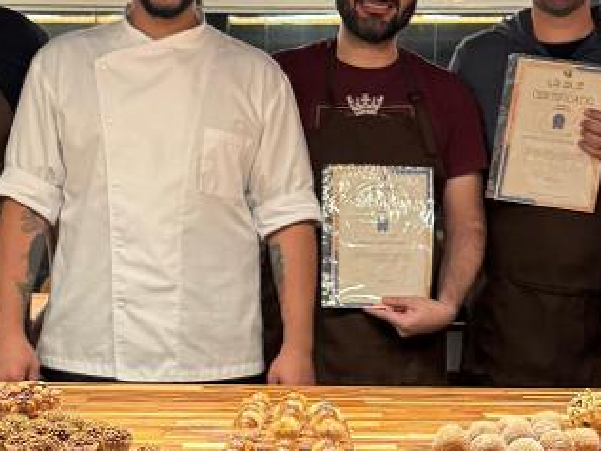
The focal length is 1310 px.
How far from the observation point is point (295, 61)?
10.5 ft

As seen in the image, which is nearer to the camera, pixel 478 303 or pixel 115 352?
pixel 115 352

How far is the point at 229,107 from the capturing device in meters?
2.79

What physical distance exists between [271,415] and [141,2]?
1180 millimetres

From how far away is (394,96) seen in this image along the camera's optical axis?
310 cm

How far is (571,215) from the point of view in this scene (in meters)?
3.14

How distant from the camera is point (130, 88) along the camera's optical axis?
2.78 metres

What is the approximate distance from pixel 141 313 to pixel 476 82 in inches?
42.9

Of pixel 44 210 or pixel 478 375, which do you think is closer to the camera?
pixel 44 210

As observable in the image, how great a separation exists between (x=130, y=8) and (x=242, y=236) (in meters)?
0.57

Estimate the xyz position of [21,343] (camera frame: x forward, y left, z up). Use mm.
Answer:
(2688, 572, -242)

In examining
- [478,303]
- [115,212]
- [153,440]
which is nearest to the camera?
[153,440]

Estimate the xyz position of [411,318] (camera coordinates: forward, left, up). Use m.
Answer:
(2.90, -0.25, -0.21)

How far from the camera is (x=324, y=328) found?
3.05m

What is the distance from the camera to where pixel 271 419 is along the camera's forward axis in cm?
197

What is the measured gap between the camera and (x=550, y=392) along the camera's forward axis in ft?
8.03

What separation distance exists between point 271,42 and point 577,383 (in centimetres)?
628

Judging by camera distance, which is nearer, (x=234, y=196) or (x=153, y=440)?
(x=153, y=440)

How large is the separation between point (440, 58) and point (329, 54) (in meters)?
6.12

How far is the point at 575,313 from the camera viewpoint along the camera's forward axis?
318 centimetres

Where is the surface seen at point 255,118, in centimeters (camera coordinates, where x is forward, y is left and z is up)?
(282, 10, 23)

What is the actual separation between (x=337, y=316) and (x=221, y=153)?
514 millimetres

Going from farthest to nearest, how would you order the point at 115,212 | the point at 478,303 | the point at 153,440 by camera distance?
1. the point at 478,303
2. the point at 115,212
3. the point at 153,440
